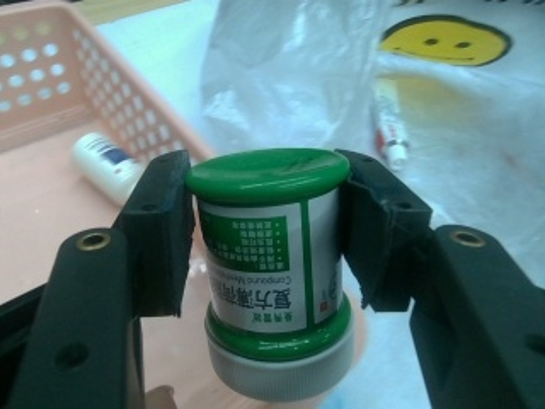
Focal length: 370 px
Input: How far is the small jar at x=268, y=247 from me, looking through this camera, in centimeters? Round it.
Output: 8 centimeters.
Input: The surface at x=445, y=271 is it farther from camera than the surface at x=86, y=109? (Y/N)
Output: N.
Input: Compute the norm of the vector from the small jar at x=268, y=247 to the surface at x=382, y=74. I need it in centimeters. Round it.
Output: 37 centimeters.
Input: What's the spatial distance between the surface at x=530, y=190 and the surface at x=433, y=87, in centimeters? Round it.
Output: 14 centimeters.
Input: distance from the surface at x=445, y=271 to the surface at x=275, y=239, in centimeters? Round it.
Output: 3 centimeters.
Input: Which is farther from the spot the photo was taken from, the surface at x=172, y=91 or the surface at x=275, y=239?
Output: The surface at x=172, y=91.
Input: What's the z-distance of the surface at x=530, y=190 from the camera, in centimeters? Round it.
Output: 32 centimeters.
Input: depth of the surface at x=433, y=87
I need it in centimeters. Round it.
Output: 39 centimeters.
